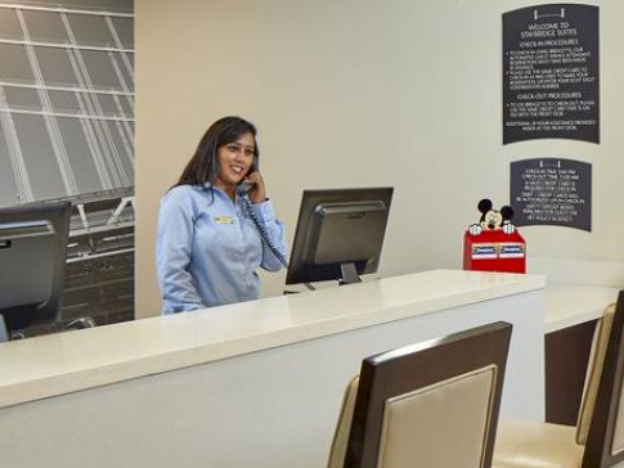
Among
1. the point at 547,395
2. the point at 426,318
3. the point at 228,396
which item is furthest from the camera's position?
the point at 547,395

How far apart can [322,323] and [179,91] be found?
4398mm

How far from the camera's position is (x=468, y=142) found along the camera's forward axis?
5.82 metres

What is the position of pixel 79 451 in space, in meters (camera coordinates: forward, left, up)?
(2.28, 0.41, -0.39)

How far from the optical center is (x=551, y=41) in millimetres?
5434

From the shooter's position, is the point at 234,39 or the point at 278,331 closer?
the point at 278,331

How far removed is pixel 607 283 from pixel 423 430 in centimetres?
369

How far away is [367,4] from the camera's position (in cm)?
620

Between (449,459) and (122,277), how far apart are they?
552 cm

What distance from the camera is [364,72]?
6210 mm

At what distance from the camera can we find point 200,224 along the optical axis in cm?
426

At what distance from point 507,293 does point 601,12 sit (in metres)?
2.15

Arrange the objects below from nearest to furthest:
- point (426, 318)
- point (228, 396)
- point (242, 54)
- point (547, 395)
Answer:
point (228, 396) → point (426, 318) → point (547, 395) → point (242, 54)

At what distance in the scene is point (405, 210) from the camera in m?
6.05

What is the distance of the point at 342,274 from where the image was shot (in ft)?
14.1

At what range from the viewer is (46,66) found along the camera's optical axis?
6922mm

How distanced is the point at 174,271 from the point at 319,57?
8.05 feet

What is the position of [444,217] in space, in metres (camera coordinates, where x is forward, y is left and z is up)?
(5.92, -0.63, 0.08)

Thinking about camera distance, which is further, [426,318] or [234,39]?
[234,39]

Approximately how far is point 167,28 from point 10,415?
16.8 feet

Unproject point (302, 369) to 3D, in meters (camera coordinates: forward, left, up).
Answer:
(2.81, 0.02, -0.31)

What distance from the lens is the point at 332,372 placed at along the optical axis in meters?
2.89
